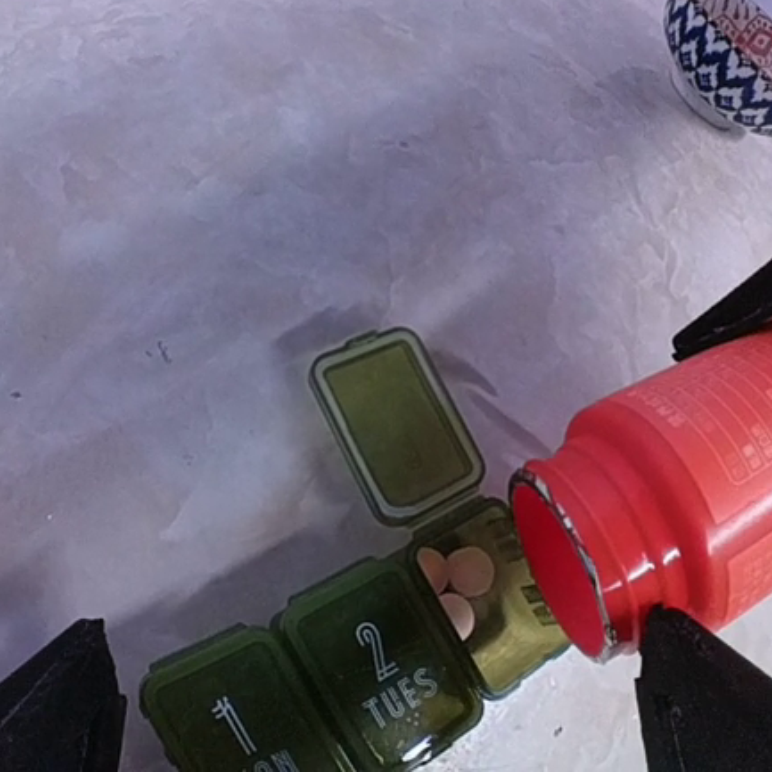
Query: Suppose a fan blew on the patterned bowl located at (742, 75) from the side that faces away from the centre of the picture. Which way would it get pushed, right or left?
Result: left
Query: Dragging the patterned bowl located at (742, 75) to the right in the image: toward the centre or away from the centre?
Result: away from the centre
